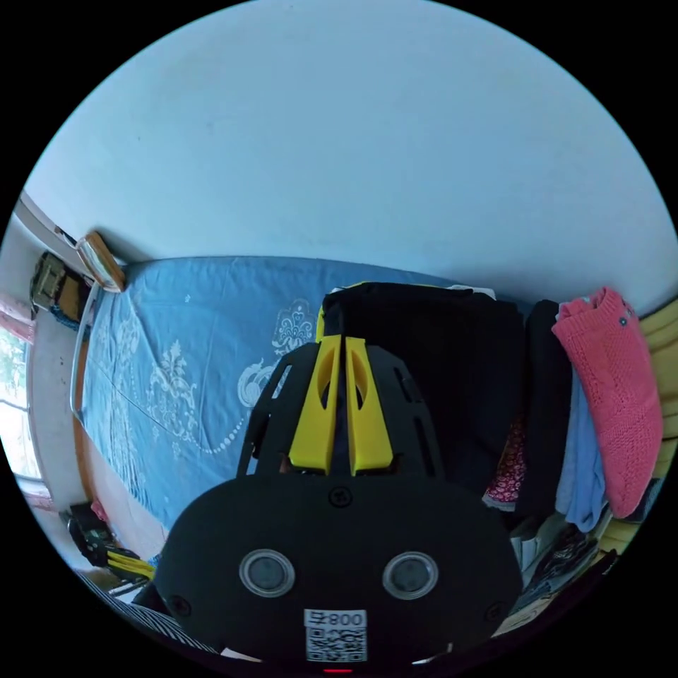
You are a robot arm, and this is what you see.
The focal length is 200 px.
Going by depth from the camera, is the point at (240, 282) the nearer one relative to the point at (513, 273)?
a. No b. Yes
a

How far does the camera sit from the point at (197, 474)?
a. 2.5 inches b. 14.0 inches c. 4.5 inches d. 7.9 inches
b

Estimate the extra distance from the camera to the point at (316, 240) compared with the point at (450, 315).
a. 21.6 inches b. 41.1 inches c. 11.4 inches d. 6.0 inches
d

